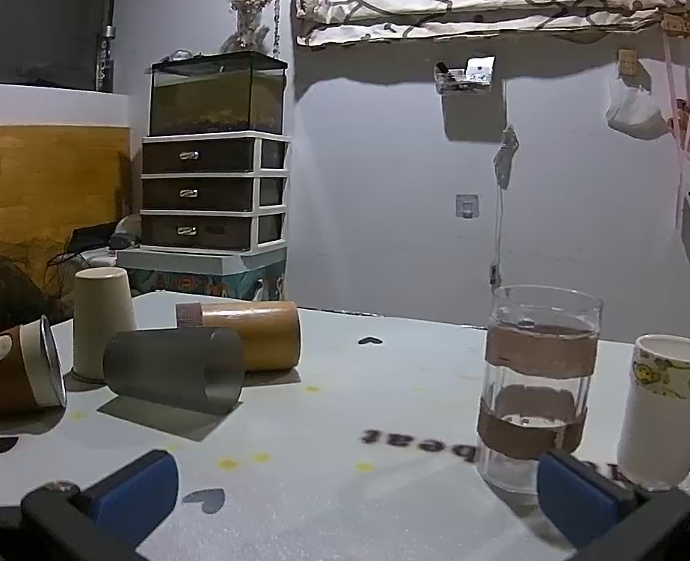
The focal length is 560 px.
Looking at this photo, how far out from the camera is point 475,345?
662 mm

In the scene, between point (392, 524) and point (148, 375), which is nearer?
point (392, 524)

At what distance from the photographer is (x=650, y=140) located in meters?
1.112

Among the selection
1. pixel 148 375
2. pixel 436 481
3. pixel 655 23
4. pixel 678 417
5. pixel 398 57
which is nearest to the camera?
pixel 678 417

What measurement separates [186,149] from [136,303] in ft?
1.913

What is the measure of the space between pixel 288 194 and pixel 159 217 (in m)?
0.343

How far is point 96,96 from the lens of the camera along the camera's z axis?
146.4 cm

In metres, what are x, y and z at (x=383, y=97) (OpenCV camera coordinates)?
(0.091, -0.451, 1.322)

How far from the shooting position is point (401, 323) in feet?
2.447

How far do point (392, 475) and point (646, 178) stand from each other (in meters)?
1.074

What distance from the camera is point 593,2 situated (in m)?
1.067

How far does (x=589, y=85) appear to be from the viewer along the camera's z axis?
1.143 meters

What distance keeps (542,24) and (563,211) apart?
0.441 meters

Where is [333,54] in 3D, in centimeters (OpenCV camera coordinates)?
(-3.3, -57.7, 134.4)

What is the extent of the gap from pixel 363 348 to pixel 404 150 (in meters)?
0.801

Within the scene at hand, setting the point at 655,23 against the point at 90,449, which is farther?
the point at 655,23

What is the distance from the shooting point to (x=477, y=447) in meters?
0.378

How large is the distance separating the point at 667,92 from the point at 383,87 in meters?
0.685

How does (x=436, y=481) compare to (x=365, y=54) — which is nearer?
(x=436, y=481)

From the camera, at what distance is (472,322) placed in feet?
4.392

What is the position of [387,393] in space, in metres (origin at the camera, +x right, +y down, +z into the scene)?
(0.040, 0.106, 0.512)

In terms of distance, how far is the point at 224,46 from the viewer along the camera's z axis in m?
1.445

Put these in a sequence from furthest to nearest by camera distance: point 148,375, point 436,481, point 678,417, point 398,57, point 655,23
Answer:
1. point 398,57
2. point 655,23
3. point 148,375
4. point 436,481
5. point 678,417
